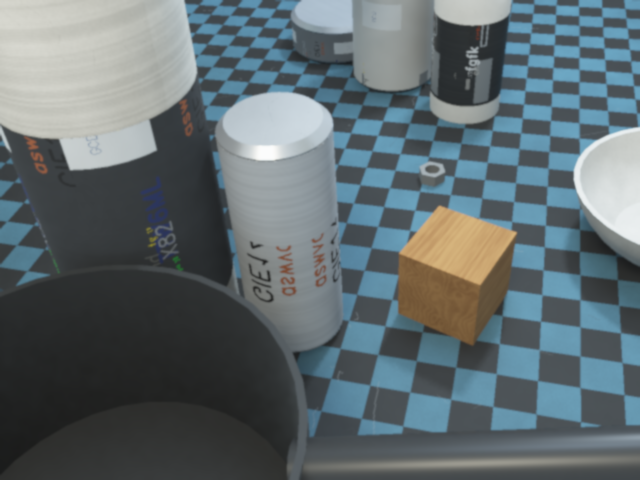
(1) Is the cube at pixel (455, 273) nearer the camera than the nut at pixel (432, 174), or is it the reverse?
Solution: the cube
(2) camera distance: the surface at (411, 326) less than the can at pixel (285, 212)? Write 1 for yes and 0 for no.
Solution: 0
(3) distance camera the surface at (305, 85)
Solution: 61.3 cm
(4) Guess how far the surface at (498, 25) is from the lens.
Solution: 50.8 cm
